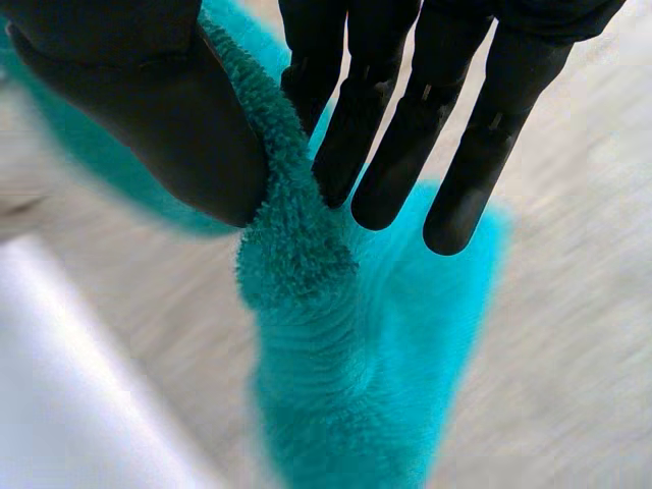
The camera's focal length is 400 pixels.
**Question:** Say the depth of the surface at 530,242.
**Answer:** 501 millimeters

**Question:** How far from the camera would you say the surface at 203,460 is?
**Answer:** 537 millimeters

**Question:** From this vantage point, how far off is the surface at 169,470?
**Answer:** 474 millimeters

**Question:** How far from the camera would you say the surface at 213,360 is?
**Answer:** 597 millimeters

**Question:** In this picture, how far from the camera is the surface at 230,265?
**Answer:** 625 millimeters

**Question:** Let me know the depth of the surface at 115,351.
**Answer:** 579 millimeters

**Question:** Is the camera more than 700 millimeters away from the surface at 571,90? Write 1 for yes and 0 for no.
**Answer:** 0

**Question:** Next, the distance between the surface at 169,470 and the surface at 230,265.
**Answer:** 283 millimeters

